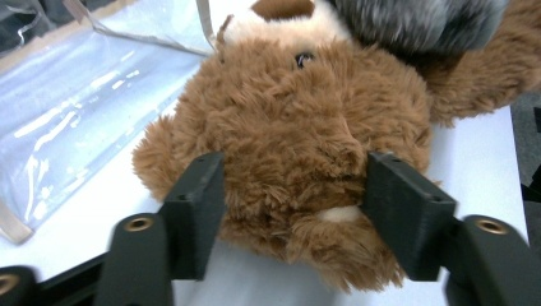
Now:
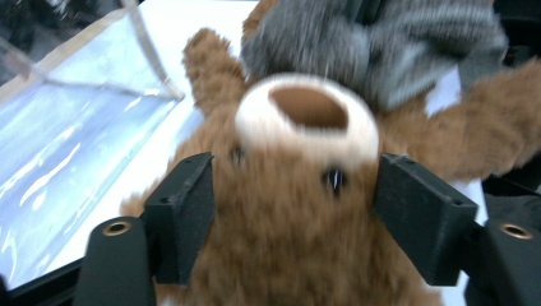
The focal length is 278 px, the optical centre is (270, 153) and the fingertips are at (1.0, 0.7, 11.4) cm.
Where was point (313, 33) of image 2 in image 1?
out of view
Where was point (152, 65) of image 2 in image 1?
[202, 18]
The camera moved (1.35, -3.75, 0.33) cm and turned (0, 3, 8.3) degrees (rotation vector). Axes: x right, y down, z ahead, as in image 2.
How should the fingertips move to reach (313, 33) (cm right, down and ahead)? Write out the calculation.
Match in image 1: out of view, so can't triangulate
Depth by eye ≈ 14.8 cm
Right of the camera = (x − centre x) × depth ÷ focal length = (313 − 270) × 14.8 ÷ 278 = 2.3 cm
Down from the camera = (y − centre y) × depth ÷ focal length = (33 − 153) × 14.8 ÷ 278 = -6.4 cm
From the fingertips = (right, down, depth) − fingertips = (2.3, -6.4, 14.8) − (1.0, 0.7, 11.4) = (1.3, -7.1, 3.4) cm
Would the fingertips close on that exact spot? no
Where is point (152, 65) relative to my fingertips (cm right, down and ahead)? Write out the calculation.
Match in image 1: (202, 18)
Lens distortion: small
Without the rotation = (202, 18) rotated by (0, -3, -8.3) degrees = (167, 28)
Parallax in y = 28 − 65 = -37 px
Pixels from centre = 28 − 153 = -125 px
Depth = (focal length × move down − pixels from centre × move ahead) ÷ parallax = (278 × (-3.75) − (-125) × 0.33) ÷ (-37) = (-1042.5 − (-41.25)) ÷ (-37) = -1001.25 ÷ (-37) = 27.1 cm
Right of the camera = (x − centre x) × depth ÷ focal length = (152 − 270) × 27.1 ÷ 278 = -11.5 cm
Down from the camera = (y − centre y) × depth ÷ focal length = (65 − 153) × 27.1 ÷ 278 = -8.6 cm
From the fingertips = (right, down, depth) − fingertips = (-11.5, -8.6, 27.1) − (1.0, 0.7, 11.4) = (-12.5, -9.3, 15.7) cm
Would the fingertips close on that exact spot? no
